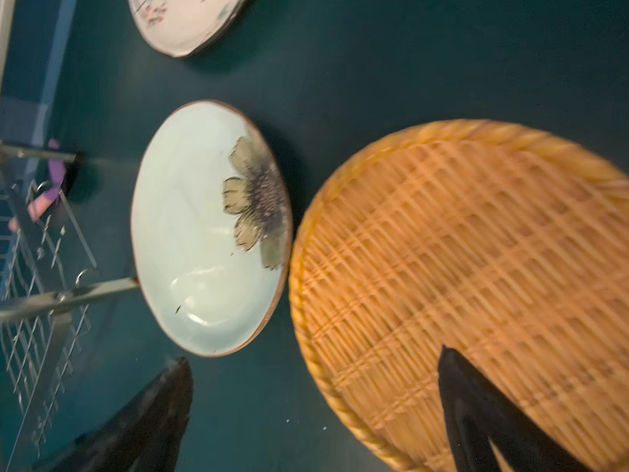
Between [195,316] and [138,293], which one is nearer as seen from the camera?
[195,316]

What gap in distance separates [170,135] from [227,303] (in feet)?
0.515

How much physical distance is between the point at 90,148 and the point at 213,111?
0.856ft

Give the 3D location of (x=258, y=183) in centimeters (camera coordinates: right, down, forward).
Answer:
(-4.2, -3.7, 19.4)

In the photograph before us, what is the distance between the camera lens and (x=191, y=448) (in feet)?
0.925

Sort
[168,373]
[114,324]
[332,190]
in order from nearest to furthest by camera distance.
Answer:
[168,373] → [332,190] → [114,324]

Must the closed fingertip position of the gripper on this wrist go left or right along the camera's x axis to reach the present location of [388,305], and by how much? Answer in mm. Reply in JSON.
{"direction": "right", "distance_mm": 48}

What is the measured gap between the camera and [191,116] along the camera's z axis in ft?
0.740

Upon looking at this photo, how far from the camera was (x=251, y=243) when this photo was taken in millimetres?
212

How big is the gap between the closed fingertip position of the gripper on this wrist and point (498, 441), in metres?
0.056

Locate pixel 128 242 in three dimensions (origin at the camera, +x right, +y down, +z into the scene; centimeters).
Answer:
(-22.2, 0.7, 31.2)

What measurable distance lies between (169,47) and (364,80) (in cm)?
18.6

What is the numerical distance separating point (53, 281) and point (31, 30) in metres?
0.366

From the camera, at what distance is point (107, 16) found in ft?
1.008

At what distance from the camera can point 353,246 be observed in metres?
0.168

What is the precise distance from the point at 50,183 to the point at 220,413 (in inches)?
16.63

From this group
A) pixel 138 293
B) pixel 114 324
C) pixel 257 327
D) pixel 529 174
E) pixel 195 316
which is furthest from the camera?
pixel 114 324

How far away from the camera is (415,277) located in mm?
155

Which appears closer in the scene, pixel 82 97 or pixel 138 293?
pixel 138 293

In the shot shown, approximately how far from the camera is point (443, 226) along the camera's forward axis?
0.142m

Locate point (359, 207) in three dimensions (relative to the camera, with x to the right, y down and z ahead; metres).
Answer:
(0.028, -0.017, 0.160)

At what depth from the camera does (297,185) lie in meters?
0.198

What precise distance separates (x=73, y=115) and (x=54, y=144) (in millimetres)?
75

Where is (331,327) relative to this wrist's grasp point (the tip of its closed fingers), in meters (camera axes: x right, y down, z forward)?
(0.014, 0.011, 0.080)

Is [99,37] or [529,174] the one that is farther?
[99,37]

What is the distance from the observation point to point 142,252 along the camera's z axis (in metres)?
0.274

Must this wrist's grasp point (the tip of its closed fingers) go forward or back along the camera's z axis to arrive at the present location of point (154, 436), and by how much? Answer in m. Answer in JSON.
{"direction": "back", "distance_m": 0.017}
